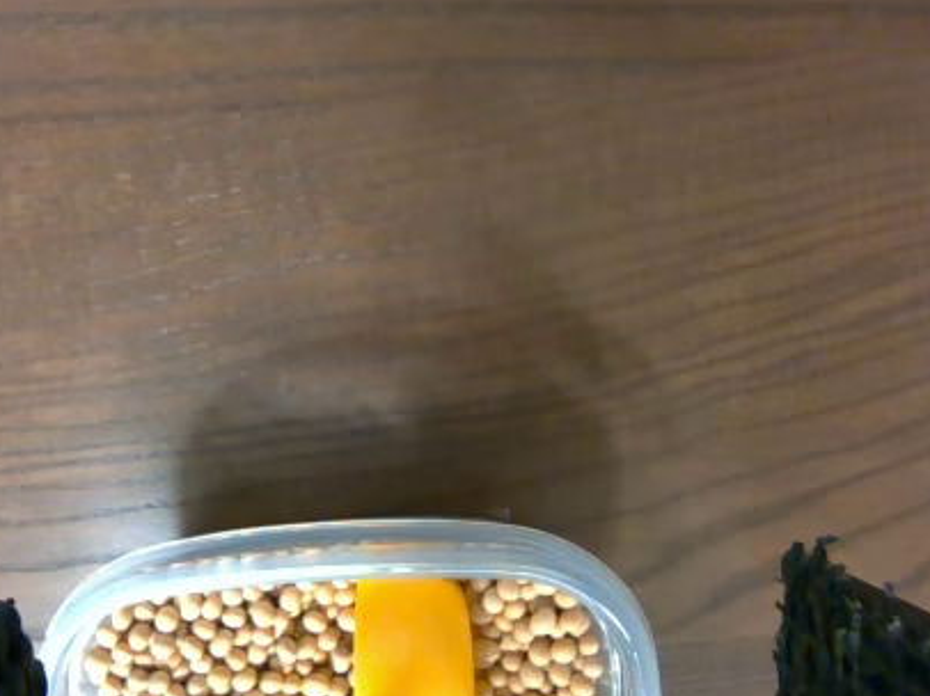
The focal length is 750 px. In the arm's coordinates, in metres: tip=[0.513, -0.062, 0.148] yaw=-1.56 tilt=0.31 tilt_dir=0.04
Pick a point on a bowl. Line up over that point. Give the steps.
Bowl: at (379, 548)
Where the gripper would land: (388, 435)
Error right in the picture ≈ -0.001 m
Error up in the picture ≈ -0.015 m
Picture right, in the arm's axes = (cos(yaw), sin(yaw)) = (cos(-1.56), sin(-1.56)) = (0.011, -1.000)
Picture up, in the arm's axes = (-sin(yaw), cos(yaw)) = (1.000, 0.011)
Move = error right · picture right + error up · picture up = -0.001 · (0.011, -1.000) + (-0.015) · (1.000, 0.011) = (-0.015, 0.001) m
Target = tip + move = (0.513, -0.062) + (-0.015, 0.001) = (0.498, -0.061) m
Length of the move = √((-0.015)² + 0.001²) = 0.015 m
Lined up already (within 0.02 m)? 0.015 < 0.02, so yes
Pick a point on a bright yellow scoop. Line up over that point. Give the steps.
Bright yellow scoop: at (415, 642)
Where the gripper would land: (388, 435)
Error right in the picture ≈ 0.009 m
Error up in the picture ≈ -0.041 m
Picture right, in the arm's axes = (cos(yaw), sin(yaw)) = (cos(-1.56), sin(-1.56)) = (0.011, -1.000)
Picture up, in the arm's axes = (-sin(yaw), cos(yaw)) = (1.000, 0.011)
Move = error right · picture right + error up · picture up = 0.009 · (0.011, -1.000) + (-0.041) · (1.000, 0.011) = (-0.041, -0.009) m
Target = tip + move = (0.513, -0.062) + (-0.041, -0.009) = (0.472, -0.071) m
Length of the move = √((-0.041)² + (-0.009)²) = 0.042 m
Lined up already (within 0.02 m)? 0.042 ≥ 0.02, so no
